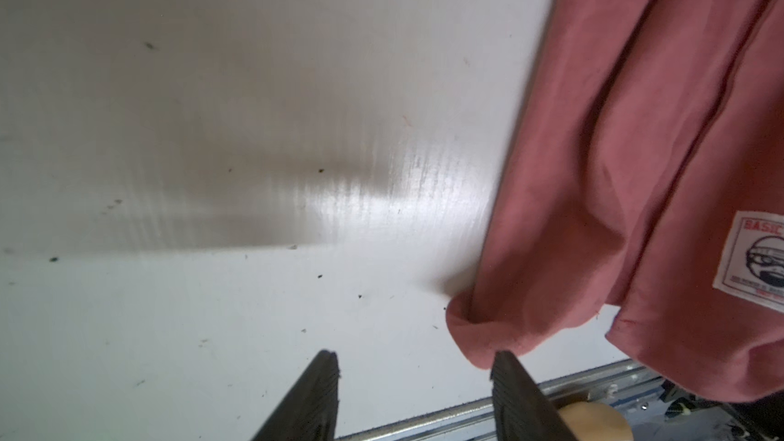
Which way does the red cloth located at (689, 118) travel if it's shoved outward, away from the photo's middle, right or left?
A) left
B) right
B
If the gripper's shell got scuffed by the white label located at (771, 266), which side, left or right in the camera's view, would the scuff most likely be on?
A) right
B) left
A
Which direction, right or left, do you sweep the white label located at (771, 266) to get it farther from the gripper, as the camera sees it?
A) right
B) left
A
